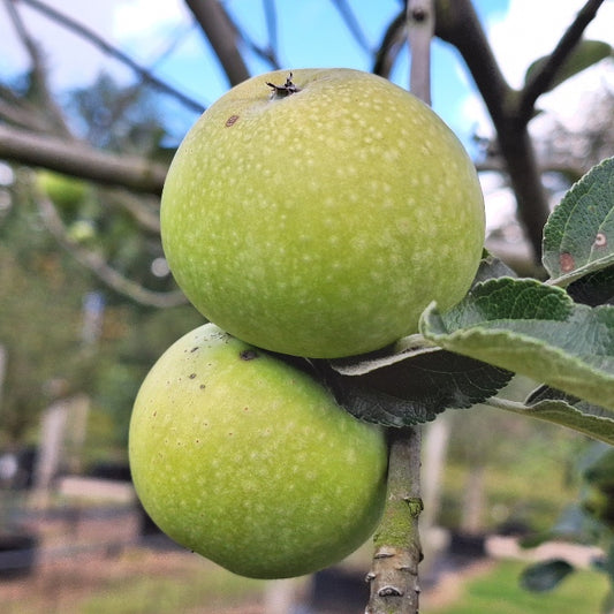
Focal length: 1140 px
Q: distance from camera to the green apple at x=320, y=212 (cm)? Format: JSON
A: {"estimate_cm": 26.8}
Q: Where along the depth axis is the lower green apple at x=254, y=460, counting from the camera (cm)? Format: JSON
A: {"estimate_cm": 28.8}
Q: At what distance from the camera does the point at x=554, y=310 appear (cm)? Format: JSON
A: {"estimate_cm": 24.1}
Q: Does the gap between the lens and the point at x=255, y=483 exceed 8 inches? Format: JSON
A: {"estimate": true}
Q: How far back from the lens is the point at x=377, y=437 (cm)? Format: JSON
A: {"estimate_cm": 30.0}
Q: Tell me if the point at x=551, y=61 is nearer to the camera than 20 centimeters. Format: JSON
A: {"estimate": false}
